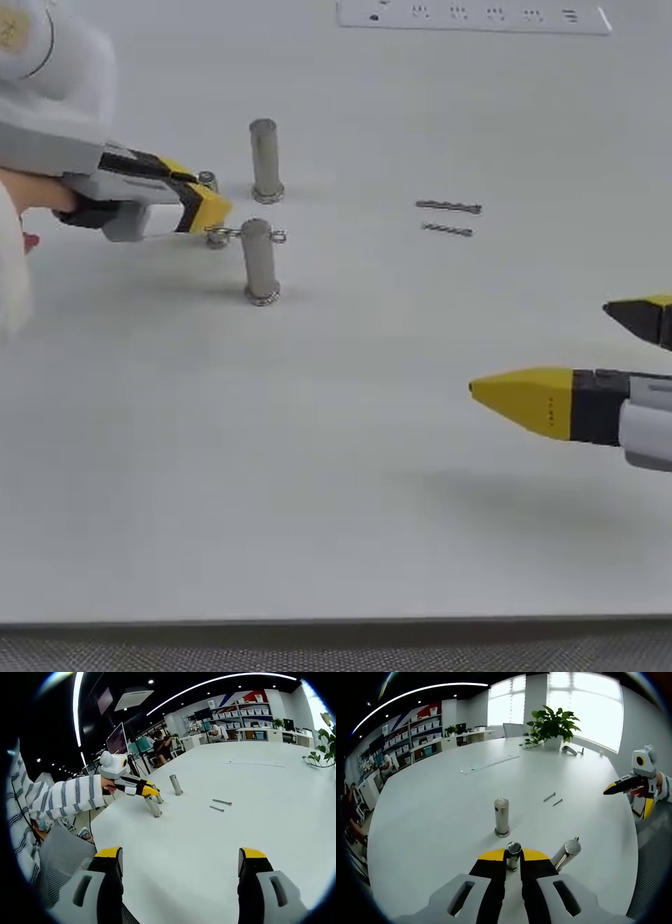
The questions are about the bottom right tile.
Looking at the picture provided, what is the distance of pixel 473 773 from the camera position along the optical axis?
1.193 ft

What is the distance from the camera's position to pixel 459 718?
3.674m

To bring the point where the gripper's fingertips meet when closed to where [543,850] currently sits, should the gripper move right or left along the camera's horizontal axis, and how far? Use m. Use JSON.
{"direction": "right", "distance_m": 0.047}

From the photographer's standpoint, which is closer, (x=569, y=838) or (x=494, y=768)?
(x=569, y=838)

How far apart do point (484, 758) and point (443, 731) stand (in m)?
4.905

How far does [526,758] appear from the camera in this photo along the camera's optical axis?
1.684 feet

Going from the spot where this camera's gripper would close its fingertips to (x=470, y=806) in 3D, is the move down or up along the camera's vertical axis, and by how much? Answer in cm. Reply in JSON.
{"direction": "up", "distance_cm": 4.4}

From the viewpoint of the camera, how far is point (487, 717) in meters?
3.283

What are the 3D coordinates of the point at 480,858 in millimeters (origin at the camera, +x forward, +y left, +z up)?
(84, 26, -50)

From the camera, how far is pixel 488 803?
245mm

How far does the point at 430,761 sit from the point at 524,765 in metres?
0.583

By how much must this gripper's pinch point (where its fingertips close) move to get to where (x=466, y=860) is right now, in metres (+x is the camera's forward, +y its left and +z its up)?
(0.024, 0.072, -0.032)

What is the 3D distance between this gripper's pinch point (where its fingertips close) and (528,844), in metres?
0.059

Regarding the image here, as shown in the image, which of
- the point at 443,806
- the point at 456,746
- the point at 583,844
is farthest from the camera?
the point at 456,746

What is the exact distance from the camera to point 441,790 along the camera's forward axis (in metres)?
0.279

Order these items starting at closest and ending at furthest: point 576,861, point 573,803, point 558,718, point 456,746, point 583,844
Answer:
point 576,861, point 583,844, point 573,803, point 558,718, point 456,746

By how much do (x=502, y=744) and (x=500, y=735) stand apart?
311.4cm

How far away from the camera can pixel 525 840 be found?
0.572ft

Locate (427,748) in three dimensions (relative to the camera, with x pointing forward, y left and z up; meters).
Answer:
(3.139, 3.398, 2.073)

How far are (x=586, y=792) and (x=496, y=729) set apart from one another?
3.939m

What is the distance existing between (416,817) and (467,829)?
0.146 m

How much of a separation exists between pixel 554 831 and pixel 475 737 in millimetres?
3574

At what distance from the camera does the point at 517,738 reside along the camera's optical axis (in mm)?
1129

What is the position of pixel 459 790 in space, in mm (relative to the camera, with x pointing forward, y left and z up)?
(279, 143, 26)

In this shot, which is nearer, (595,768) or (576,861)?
(576,861)

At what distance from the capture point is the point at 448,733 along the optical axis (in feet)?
7.486

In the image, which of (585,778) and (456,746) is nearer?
(585,778)
